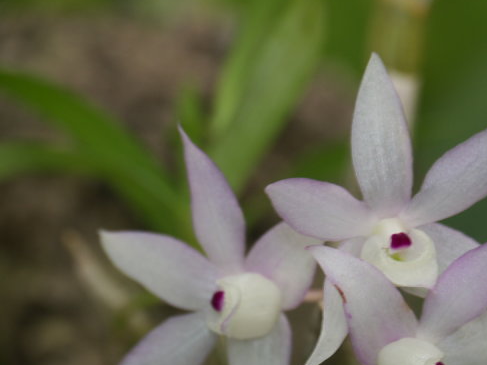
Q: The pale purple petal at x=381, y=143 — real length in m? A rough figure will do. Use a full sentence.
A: A ruler laid along the pale purple petal at x=381, y=143 would read about 0.02 meters.
